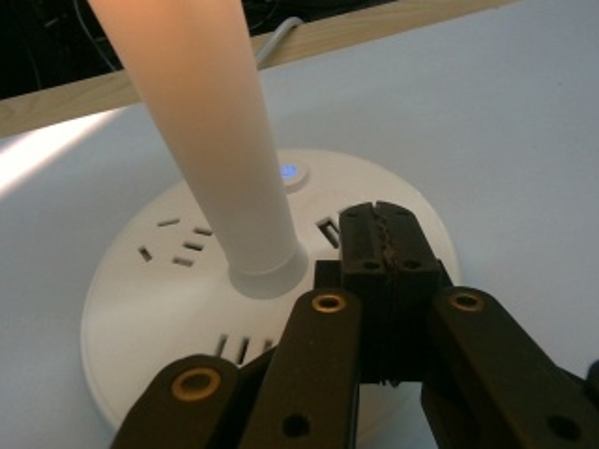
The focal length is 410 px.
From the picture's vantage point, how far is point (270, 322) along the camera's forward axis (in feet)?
0.380

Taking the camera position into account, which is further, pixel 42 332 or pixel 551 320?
pixel 42 332

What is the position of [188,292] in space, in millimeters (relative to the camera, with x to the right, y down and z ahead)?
(-34, 21, 127)

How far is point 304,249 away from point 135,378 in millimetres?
58

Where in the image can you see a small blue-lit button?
(291, 171)

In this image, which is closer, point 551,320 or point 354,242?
point 354,242

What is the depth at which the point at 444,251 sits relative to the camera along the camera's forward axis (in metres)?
0.108

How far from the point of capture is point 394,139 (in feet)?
0.679

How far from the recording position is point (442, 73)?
0.785 ft

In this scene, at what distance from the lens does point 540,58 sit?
235mm

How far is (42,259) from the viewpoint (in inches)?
7.47

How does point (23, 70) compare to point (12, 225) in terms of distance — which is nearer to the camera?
point (12, 225)

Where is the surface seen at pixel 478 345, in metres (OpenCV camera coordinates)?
(0.028, 0.019, 0.061)

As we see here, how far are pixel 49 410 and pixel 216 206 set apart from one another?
4.06 inches

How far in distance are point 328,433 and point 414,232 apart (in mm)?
55

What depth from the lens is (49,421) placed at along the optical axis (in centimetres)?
14.0

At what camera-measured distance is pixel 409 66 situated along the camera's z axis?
0.820 feet

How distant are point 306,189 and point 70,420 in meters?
0.110
